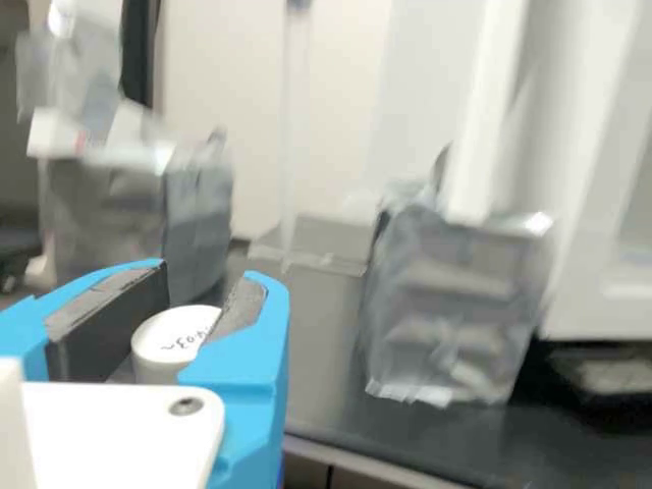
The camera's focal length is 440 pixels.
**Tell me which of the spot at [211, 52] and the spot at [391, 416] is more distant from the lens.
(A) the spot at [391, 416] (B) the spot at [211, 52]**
B

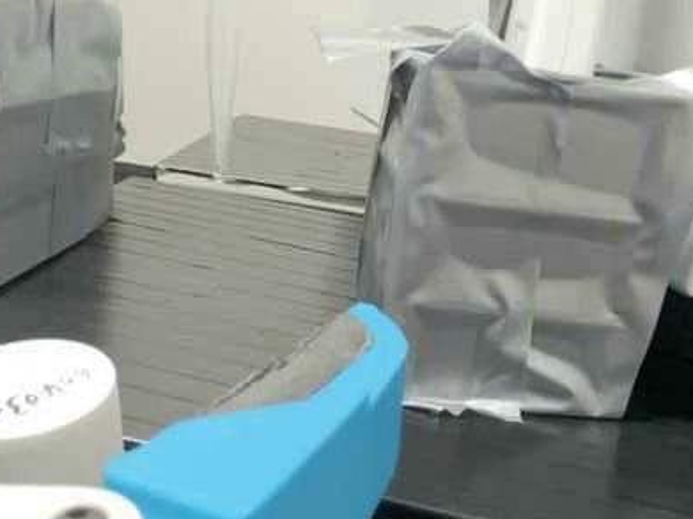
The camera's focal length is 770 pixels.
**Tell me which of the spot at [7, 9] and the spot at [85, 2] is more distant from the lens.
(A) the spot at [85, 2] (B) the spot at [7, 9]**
A

